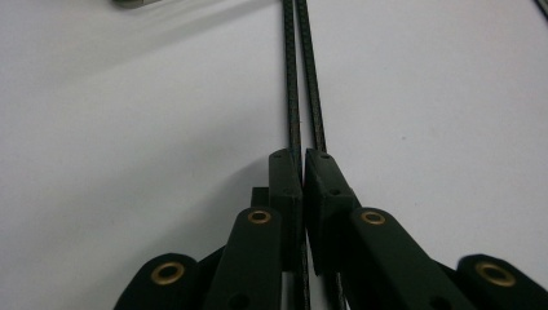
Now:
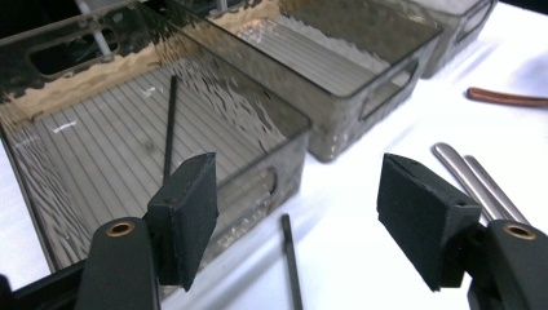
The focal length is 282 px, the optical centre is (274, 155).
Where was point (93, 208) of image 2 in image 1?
out of view
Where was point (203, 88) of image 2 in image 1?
out of view
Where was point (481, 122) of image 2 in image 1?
out of view
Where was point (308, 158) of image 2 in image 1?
out of view
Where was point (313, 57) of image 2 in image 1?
out of view
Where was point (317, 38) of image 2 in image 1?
out of view
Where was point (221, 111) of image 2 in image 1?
out of view
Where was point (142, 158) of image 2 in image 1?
out of view
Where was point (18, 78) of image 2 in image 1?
out of view
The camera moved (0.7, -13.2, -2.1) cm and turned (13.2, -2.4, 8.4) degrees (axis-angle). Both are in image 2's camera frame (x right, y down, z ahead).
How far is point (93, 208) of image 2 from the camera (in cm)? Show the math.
In image 1: out of view, so can't triangulate
Depth ≈ 22.7 cm
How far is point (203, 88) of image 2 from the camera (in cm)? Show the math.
In image 1: out of view, so can't triangulate
Depth ≈ 28.8 cm
